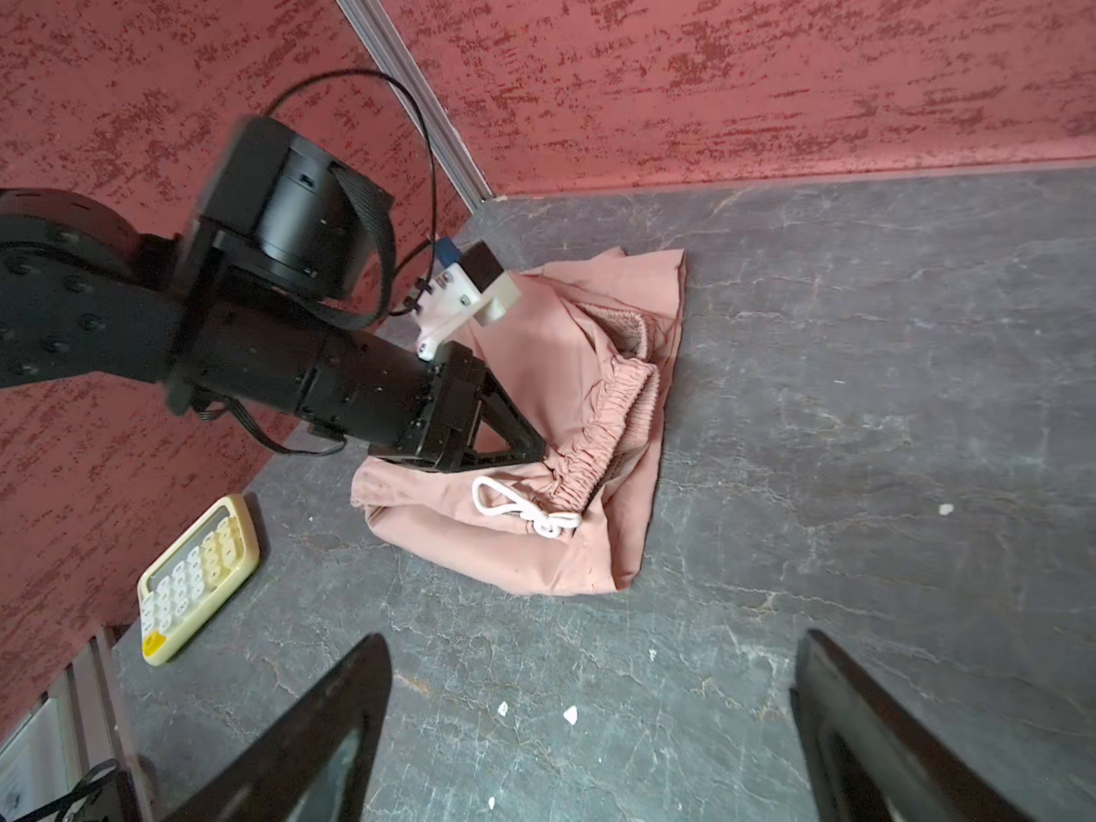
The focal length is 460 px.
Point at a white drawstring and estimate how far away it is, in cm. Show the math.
Pixel: (520, 509)
Edges: (470, 489), (570, 530)
Size in the image = √((570 − 470)² + (530 − 489)²) = 108 px
Physical size ≈ 8.1 cm
Distance from the camera = focal length × physical size / size in the image = 460 × 8.1 / 108 = 34.5 cm
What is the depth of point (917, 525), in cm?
25.8
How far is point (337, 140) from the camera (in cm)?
62.6
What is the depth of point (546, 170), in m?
0.68
